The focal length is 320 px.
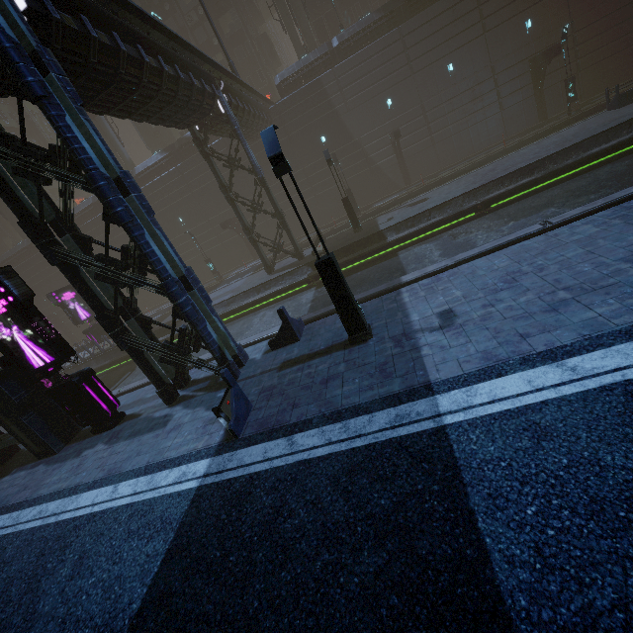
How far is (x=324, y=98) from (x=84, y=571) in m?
34.3

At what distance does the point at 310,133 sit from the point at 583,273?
96.8 feet

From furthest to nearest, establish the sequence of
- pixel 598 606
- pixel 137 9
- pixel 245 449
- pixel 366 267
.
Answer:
pixel 366 267 > pixel 137 9 > pixel 245 449 > pixel 598 606

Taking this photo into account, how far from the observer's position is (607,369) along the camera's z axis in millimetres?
4660

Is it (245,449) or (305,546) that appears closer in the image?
(305,546)

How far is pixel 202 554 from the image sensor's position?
506 centimetres

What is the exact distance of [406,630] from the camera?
320cm

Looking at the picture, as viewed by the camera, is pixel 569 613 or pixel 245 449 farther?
pixel 245 449

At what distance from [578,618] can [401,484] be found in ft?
6.92

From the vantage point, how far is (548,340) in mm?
5652

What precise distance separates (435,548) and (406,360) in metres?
3.80

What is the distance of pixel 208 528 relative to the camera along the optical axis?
17.9 feet

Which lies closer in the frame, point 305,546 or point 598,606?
point 598,606

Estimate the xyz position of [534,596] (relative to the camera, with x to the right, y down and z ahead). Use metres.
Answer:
(2.06, 2.65, 2.99)

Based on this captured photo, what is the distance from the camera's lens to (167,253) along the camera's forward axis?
9.23 m

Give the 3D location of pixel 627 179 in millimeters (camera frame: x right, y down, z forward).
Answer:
(12285, -5410, 12500)

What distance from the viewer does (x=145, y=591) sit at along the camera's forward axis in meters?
4.94

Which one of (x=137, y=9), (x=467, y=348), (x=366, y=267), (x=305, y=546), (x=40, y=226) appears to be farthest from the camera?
(x=366, y=267)

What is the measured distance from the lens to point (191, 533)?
5.53 metres

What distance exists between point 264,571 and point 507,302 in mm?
6956

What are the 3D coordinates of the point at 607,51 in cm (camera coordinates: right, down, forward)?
(2344, -2129, 2547)

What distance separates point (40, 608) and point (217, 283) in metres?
28.5

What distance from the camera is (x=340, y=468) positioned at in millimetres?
5297
